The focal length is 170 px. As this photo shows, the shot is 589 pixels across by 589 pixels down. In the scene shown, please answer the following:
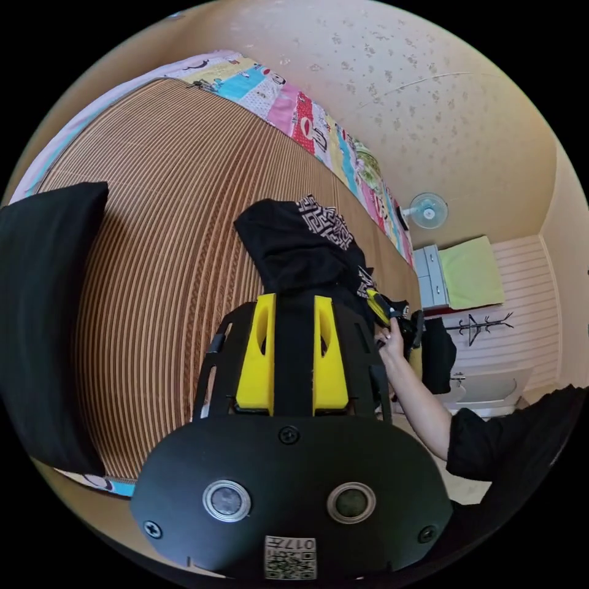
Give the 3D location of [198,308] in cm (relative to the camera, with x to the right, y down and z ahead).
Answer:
(-13.7, 0.9, 21.6)

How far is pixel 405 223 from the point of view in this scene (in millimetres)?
1393

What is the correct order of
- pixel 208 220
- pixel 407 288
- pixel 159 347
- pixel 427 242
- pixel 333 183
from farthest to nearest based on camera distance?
1. pixel 427 242
2. pixel 407 288
3. pixel 333 183
4. pixel 208 220
5. pixel 159 347

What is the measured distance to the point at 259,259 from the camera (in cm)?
28.4

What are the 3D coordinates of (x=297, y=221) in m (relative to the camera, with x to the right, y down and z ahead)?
(-0.001, -0.174, 0.349)

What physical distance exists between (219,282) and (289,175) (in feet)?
1.174

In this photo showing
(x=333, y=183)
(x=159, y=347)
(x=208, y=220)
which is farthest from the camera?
(x=333, y=183)

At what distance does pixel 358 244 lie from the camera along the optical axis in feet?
1.956

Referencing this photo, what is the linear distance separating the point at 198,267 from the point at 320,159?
2.069 ft

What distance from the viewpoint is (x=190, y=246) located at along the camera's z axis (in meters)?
0.216

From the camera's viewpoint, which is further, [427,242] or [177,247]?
[427,242]

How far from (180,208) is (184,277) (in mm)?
112

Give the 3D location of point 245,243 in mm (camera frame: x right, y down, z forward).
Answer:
(-88, -99, 277)

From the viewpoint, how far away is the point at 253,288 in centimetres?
28.3

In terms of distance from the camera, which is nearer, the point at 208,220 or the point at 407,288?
the point at 208,220

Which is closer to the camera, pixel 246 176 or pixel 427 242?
pixel 246 176

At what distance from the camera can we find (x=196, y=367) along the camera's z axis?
19.9cm

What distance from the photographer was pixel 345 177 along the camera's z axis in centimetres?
67.2

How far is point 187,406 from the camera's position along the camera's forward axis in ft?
0.583

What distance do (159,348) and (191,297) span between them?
8.2cm

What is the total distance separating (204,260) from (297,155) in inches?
18.55

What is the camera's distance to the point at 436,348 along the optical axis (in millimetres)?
645

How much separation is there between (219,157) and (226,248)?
20.8 cm
